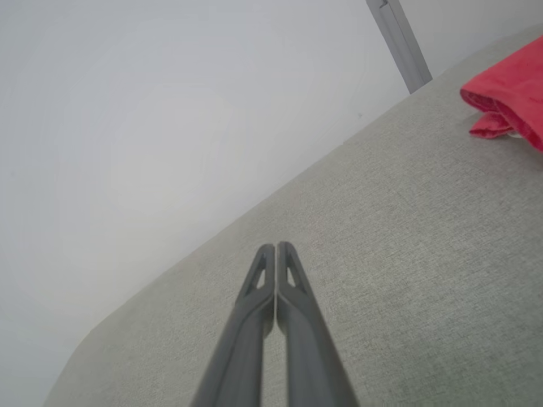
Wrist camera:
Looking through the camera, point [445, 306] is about 0.174 metres away.
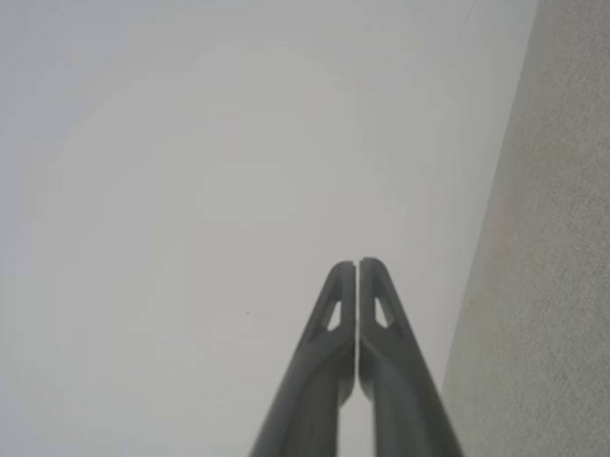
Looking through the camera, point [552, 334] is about 0.262 metres away.
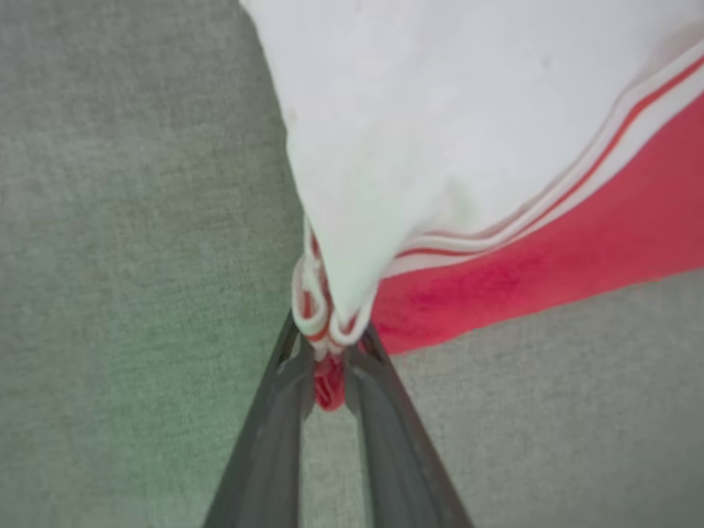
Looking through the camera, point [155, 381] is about 0.104 metres away.
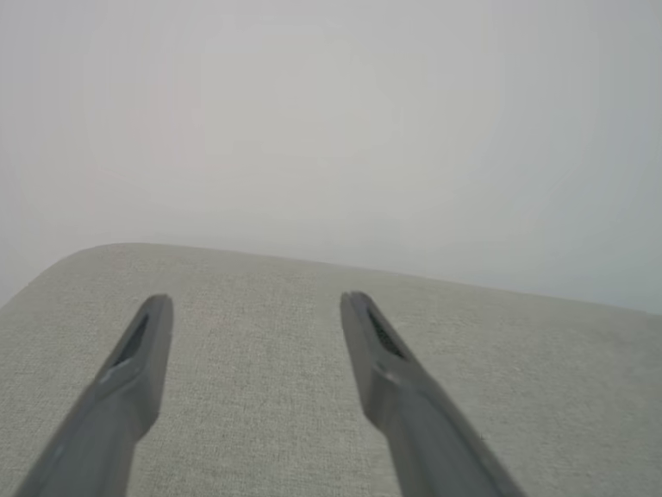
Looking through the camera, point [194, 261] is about 0.469 metres away.
